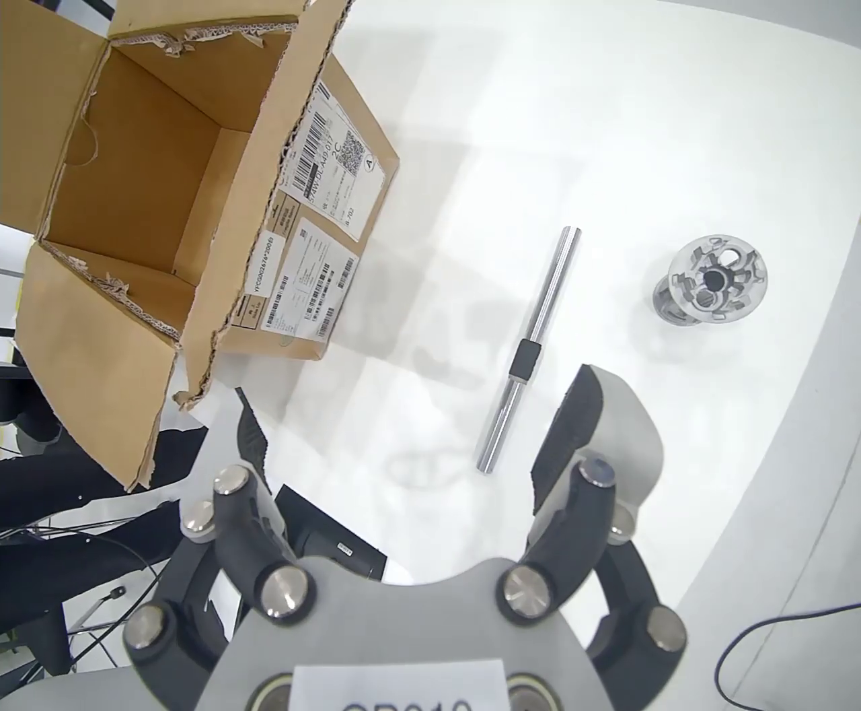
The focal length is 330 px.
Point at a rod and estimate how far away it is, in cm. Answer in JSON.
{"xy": [531, 351], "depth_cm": 27.8}
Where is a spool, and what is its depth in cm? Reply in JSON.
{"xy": [713, 279], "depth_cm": 20.6}
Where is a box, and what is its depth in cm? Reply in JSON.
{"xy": [135, 202], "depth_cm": 39.3}
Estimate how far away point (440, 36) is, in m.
0.342
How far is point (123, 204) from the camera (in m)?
0.382
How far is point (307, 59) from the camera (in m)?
0.181
